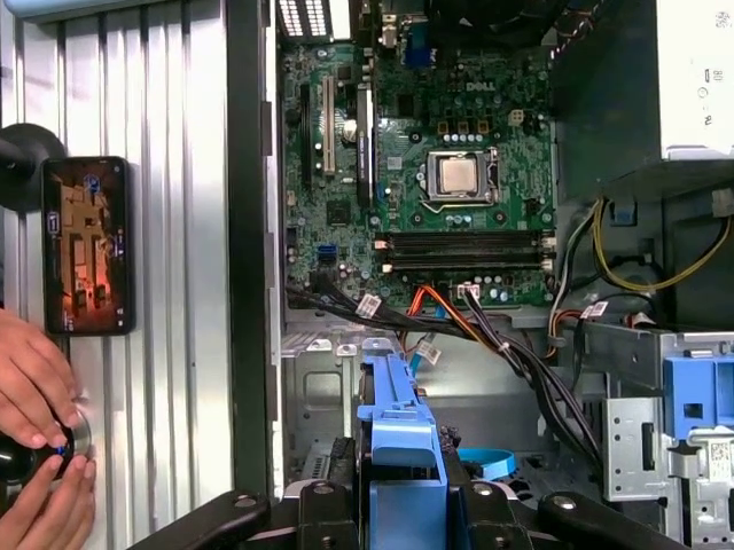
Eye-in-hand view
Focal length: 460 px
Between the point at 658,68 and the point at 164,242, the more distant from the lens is the point at 164,242.
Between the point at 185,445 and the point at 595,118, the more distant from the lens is the point at 185,445.
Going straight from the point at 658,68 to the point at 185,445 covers 0.48m.
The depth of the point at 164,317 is 0.43m.
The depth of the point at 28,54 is 0.43m.
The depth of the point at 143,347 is 0.43m.
